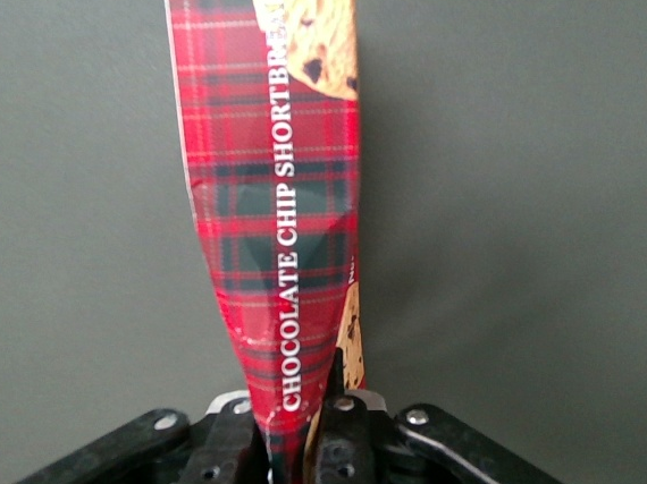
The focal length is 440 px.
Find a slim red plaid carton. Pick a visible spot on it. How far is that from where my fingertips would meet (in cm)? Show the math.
Where the fingertips would meet: at (299, 365), depth ≈ 16.3 cm
Slim red plaid carton: at (262, 19), depth ≈ 7.8 cm
Ahead = object depth - fingertip depth = 7.8 - 16.3 = -8.5 cm
Right of the fingertips ≈ 0.0 cm
Down from the fingertips ≈ -8.9 cm
Distance = √(ahead² + right² + down²) = √((-8.5)² + 0.0² + (-8.9)²) = 12.3 cm
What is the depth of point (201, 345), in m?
0.201
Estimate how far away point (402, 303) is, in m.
0.197
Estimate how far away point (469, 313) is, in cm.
19.8
